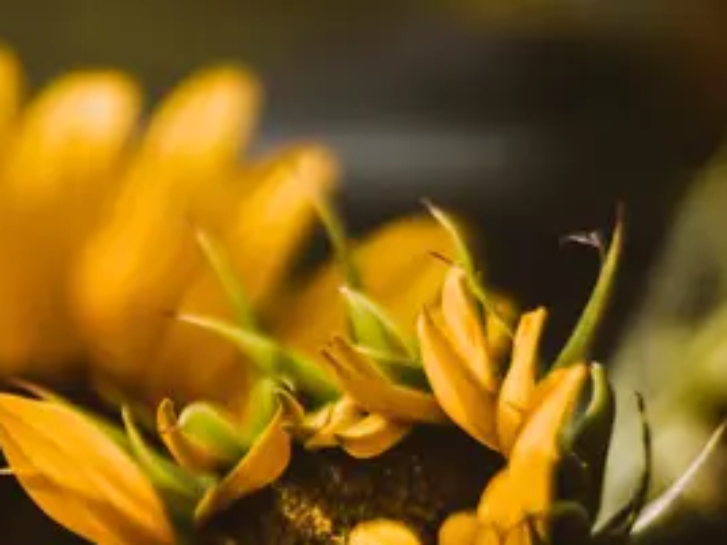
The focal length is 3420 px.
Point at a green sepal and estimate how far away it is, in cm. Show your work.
Position in the image: (275, 359)
Opposite edges: (177, 318), (340, 394)
Apparent span = √((340 - 177)² + (394 - 318)²) = 180 px
True span ≈ 2.1 cm
Depth = focal length × true span / apparent span = 3420 × 2.1 / 180 = 39.9 cm
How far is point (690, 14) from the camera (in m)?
0.648
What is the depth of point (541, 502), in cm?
37.9
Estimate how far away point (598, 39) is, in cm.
63.7
